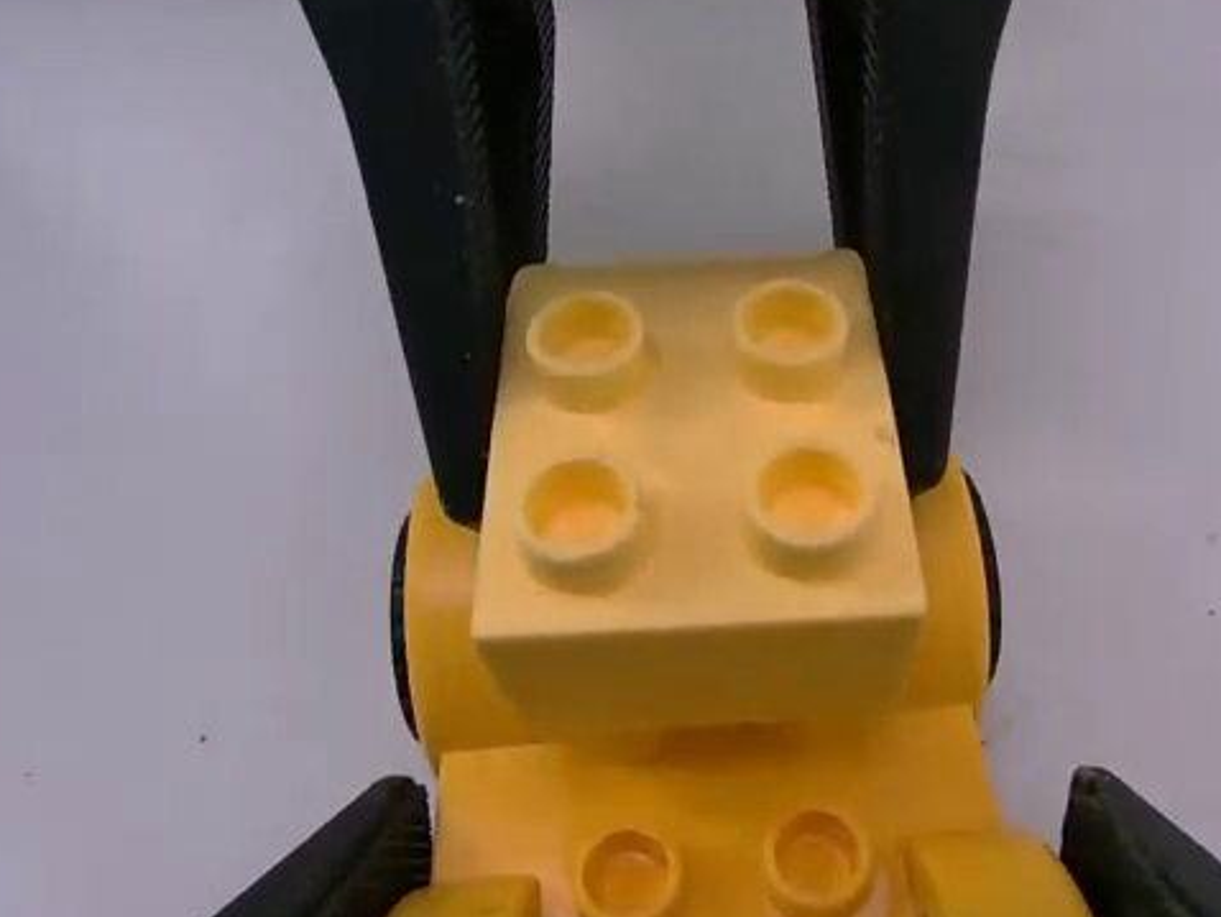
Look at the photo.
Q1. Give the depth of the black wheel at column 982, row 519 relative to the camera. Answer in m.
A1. 0.107 metres

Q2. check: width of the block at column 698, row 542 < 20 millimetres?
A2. no

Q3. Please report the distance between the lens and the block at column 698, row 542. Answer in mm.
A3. 76 millimetres

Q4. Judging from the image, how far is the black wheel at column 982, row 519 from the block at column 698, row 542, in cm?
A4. 4.2 centimetres

